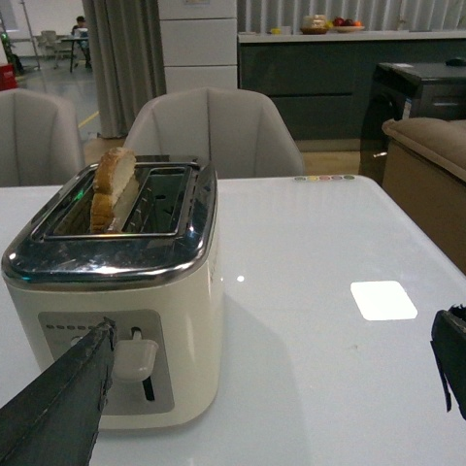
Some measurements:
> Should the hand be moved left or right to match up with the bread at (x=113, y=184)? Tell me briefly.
The bread at (x=113, y=184) lies to the gripper's left.
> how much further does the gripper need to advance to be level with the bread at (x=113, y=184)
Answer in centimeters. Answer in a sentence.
Moving straight along its axis, the tool tip reaches the level of the bread at (x=113, y=184) after 22.9 centimeters.
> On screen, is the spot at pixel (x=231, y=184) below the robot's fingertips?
No.
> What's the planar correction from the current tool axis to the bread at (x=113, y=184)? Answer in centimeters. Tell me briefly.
Move the gripper 10.5 centimeters left and 5.5 centimeters down.
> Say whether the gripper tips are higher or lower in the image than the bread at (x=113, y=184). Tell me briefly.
The gripper tips are lower in the image.
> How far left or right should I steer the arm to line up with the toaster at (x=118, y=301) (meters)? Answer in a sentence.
To line the gripper up with the toaster at (x=118, y=301), it needs to move 0.078 meters left.
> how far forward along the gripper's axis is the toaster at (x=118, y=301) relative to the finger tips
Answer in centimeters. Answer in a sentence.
Depth-wise, along the approach, the toaster at (x=118, y=301) lies in front of the fingers by 12.0 centimeters.
